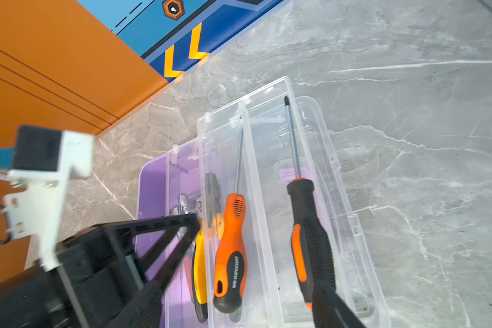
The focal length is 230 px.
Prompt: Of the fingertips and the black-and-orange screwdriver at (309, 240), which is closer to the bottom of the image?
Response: the fingertips

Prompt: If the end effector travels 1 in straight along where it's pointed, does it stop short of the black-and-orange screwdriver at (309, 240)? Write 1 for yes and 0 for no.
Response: 1

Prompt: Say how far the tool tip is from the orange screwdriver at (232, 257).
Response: about 0.125 m

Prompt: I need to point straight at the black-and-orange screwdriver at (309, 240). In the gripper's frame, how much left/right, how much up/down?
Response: right 0.061 m, then down 0.049 m

